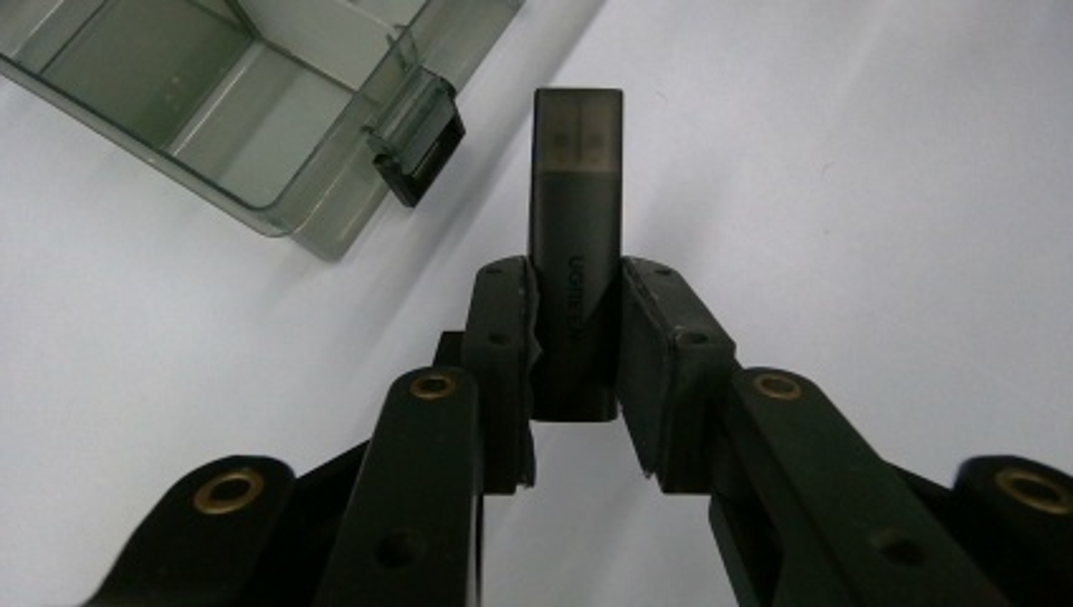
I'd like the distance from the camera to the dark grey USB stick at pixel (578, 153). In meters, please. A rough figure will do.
about 0.09 meters

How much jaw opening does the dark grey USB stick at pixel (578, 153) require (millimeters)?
about 15 millimeters

